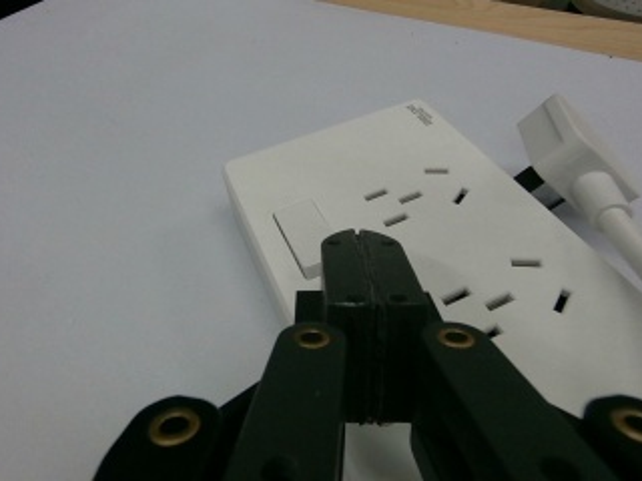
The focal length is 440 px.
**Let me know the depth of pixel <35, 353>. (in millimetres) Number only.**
142

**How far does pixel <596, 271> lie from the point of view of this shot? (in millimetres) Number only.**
116

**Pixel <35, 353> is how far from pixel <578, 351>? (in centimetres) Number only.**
16.0

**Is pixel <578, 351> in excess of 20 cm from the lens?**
No.

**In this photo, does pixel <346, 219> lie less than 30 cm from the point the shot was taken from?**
Yes.

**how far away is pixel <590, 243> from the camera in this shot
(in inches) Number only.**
6.0

